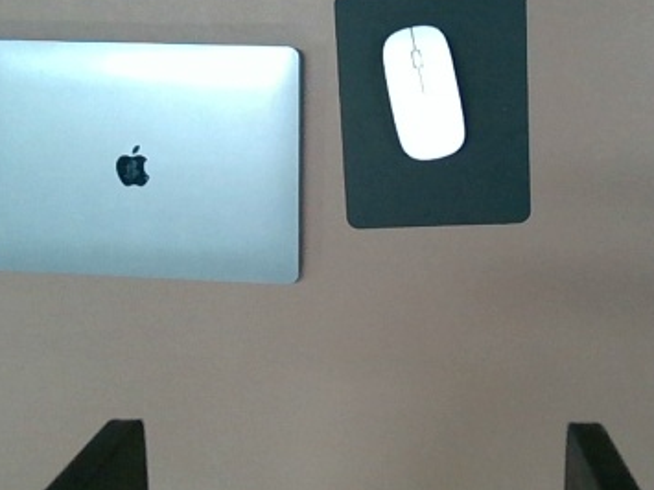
* **3D dist pixel [457, 266] to pixel [52, 89]:** 39.6cm.
* **true distance pixel [23, 129] to pixel [198, 400]:** 29.8cm.
* **pixel [52, 89] distance from lens:** 65.4cm.
* **distance between pixel [56, 41] and pixel [277, 457]:** 43.6cm.
* **depth reading for pixel [317, 413]:** 69.6cm.
